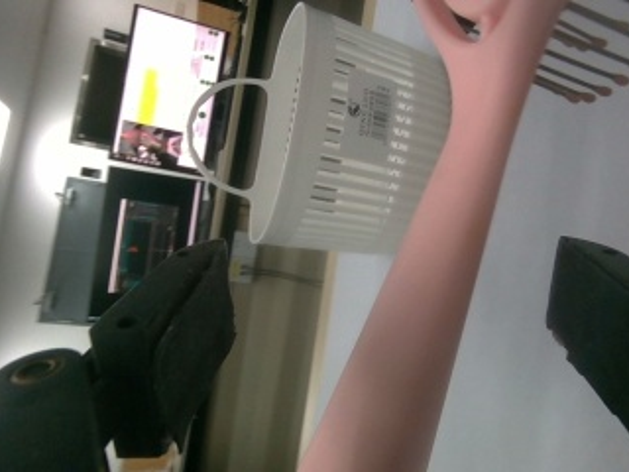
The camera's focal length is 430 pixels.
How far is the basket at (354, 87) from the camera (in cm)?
25.6
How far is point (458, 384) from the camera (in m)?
0.224
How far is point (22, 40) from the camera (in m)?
3.659
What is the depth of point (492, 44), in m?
0.076
